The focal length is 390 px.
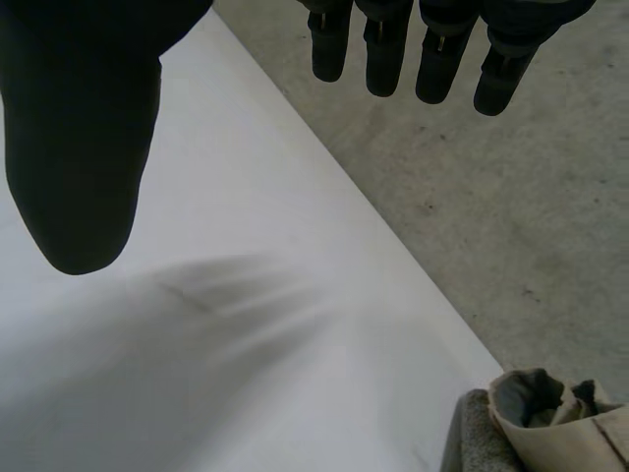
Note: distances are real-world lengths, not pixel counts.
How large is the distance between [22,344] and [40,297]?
0.080 feet

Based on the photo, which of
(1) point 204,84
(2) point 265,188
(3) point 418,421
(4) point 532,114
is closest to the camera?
(3) point 418,421

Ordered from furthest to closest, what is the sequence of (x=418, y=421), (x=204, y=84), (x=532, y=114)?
(x=532, y=114) → (x=204, y=84) → (x=418, y=421)

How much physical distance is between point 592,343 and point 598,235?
15.9 centimetres

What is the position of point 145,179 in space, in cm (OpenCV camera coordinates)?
(-12.0, -3.9, 28.1)

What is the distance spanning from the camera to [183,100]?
41.0 cm

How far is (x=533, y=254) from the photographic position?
0.591 meters

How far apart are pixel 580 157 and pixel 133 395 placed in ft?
2.079

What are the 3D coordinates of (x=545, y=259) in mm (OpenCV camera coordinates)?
(357, 40, 584)

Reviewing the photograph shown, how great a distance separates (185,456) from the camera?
0.172 meters

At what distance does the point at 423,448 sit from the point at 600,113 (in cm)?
52.5

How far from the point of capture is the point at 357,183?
0.721 metres

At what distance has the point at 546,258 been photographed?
0.583 m

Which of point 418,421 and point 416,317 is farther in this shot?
point 416,317

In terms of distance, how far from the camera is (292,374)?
257 mm

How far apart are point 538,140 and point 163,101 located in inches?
20.80

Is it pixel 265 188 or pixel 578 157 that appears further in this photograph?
pixel 578 157

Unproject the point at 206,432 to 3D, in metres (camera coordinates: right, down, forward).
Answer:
(-0.051, 0.097, 0.187)

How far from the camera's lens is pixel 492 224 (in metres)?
0.616

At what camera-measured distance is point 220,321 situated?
0.243 meters

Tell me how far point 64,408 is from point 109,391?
19mm

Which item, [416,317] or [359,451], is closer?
[359,451]

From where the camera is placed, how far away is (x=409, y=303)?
0.501 m
